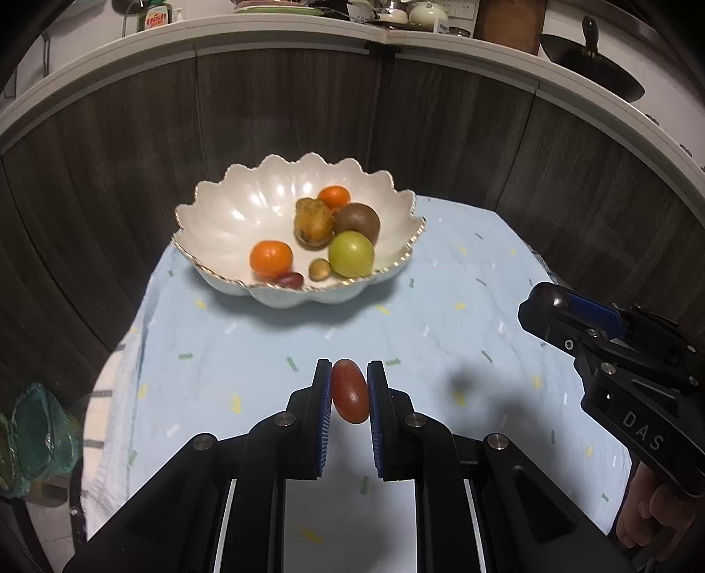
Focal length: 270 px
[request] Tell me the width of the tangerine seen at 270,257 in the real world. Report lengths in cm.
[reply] 4.4 centimetres.
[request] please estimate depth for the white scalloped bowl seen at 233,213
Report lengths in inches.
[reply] 13.1 inches.
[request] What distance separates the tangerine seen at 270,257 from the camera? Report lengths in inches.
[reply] 10.0 inches.
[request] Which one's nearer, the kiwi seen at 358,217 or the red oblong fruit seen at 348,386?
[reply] The red oblong fruit.
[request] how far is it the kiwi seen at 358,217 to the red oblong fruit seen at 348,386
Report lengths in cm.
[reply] 22.1 centimetres.
